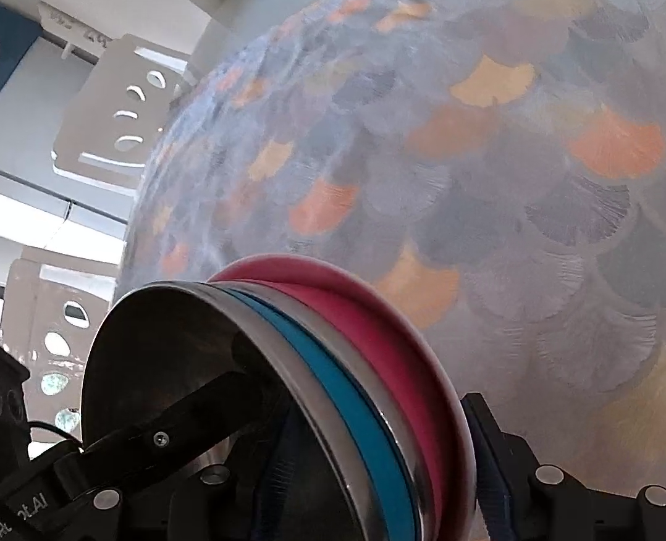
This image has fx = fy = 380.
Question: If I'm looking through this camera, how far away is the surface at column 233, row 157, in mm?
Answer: 360 mm

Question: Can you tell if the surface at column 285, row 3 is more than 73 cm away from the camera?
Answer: no

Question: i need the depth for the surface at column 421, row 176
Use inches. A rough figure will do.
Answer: 8 in

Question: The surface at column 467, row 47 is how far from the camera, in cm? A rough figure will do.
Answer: 23 cm

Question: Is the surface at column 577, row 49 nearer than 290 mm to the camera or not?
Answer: yes

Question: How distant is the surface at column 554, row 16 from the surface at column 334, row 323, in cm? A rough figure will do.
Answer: 26 cm

